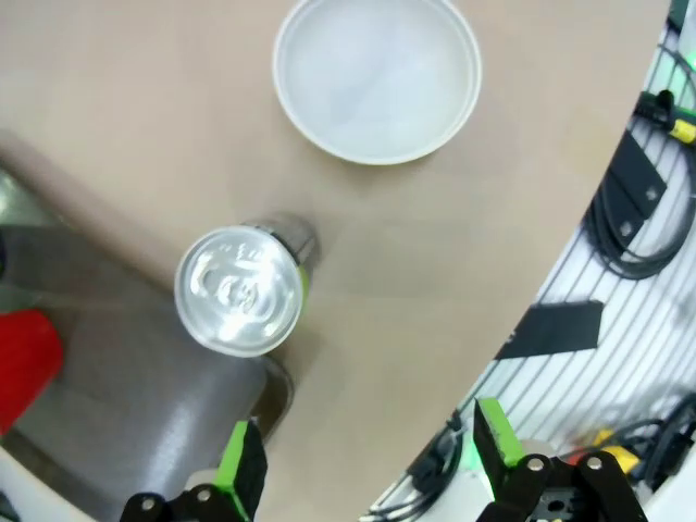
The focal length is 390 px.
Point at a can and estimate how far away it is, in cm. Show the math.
Position in the image: (240, 290)
Edges: (182, 260), (301, 298)
Apparent span = sqrt((301 - 182)**2 + (298 - 260)**2) = 125 px
Real span ~ 4.0 cm
Depth = focal length * real span / apparent span = 390 * 4.0 / 125 = 12.5 cm
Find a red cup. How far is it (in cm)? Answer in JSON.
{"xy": [22, 364], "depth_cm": 21.0}
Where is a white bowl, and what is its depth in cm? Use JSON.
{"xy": [376, 76], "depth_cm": 21.0}
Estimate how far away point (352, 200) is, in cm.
23.5
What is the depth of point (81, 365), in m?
0.253
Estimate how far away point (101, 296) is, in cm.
24.3
